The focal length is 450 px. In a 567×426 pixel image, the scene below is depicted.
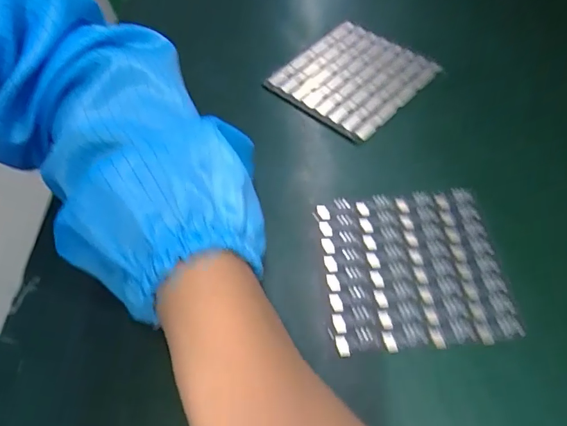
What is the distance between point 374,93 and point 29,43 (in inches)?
8.81

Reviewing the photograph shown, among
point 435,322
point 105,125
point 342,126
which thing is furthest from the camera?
point 342,126

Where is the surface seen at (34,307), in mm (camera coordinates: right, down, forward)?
(-146, 55, 263)

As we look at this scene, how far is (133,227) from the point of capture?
0.178 meters

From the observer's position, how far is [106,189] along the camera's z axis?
181 millimetres

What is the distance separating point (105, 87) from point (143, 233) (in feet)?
0.310

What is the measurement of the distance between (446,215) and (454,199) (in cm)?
1.2

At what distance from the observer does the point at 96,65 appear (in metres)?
0.232

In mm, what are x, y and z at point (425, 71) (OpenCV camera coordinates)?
(107, -106, 337)

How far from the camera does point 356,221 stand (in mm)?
279

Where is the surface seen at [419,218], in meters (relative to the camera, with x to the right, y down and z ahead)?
(0.084, 0.003, 0.276)

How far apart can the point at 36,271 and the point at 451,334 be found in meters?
0.239

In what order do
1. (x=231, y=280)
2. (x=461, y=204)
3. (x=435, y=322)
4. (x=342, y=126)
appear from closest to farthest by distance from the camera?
1. (x=231, y=280)
2. (x=435, y=322)
3. (x=461, y=204)
4. (x=342, y=126)

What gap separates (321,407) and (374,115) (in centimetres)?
22.1

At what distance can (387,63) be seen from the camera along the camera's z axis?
34.6 centimetres

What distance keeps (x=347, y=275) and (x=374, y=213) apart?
1.84 inches

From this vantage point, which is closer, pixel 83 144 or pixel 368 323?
pixel 83 144

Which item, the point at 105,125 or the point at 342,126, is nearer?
the point at 105,125

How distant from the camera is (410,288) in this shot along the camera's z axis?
25.2cm

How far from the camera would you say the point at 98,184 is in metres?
0.183

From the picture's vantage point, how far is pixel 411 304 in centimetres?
24.7

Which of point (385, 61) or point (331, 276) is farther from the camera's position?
point (385, 61)

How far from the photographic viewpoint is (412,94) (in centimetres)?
33.3
